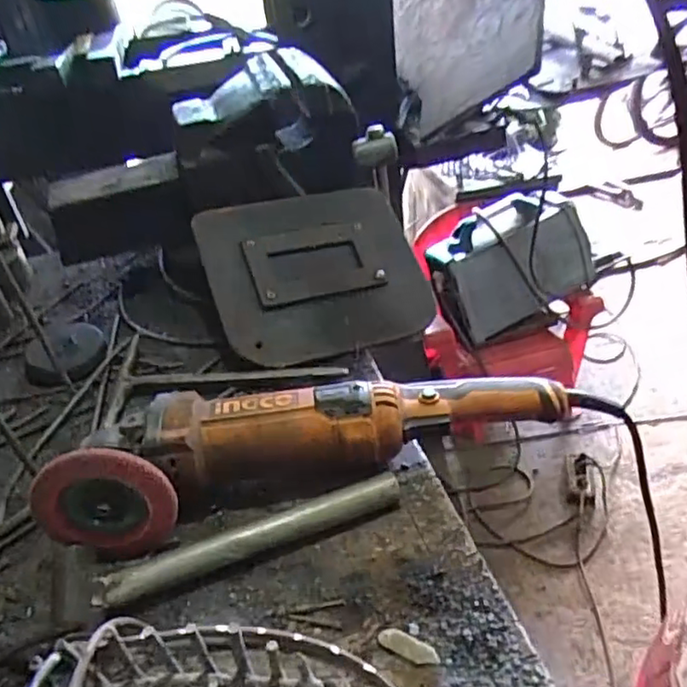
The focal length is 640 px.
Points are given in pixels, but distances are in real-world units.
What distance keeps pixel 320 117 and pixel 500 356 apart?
3.599 feet

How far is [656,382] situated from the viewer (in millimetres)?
1808

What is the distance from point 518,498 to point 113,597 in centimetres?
126.3

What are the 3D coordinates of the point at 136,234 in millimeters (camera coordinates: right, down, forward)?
(-222, -117, 688)

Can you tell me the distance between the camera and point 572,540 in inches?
56.59

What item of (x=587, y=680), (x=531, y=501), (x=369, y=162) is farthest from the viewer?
(x=531, y=501)

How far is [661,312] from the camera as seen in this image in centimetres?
196.1

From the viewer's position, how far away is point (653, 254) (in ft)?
7.834

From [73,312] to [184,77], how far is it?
723 mm

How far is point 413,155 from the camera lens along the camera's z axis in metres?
1.292

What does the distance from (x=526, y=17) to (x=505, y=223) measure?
0.538m

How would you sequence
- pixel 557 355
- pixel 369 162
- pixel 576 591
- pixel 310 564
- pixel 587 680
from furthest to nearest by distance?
pixel 557 355 > pixel 576 591 > pixel 587 680 > pixel 369 162 > pixel 310 564

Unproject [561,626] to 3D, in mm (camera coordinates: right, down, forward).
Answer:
(437, 567, 1282)

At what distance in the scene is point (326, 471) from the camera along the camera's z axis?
0.485 m

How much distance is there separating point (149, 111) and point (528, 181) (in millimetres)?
996

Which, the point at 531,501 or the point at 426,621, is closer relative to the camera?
the point at 426,621

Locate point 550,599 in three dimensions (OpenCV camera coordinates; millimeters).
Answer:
(431, 534, 1333)

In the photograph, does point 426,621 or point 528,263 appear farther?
point 528,263

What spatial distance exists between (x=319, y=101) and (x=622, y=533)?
1.223 meters

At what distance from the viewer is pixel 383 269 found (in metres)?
0.651

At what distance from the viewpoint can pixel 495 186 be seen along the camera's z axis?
5.646 feet

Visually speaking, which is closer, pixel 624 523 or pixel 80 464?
pixel 80 464

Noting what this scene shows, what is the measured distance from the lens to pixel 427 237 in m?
1.619
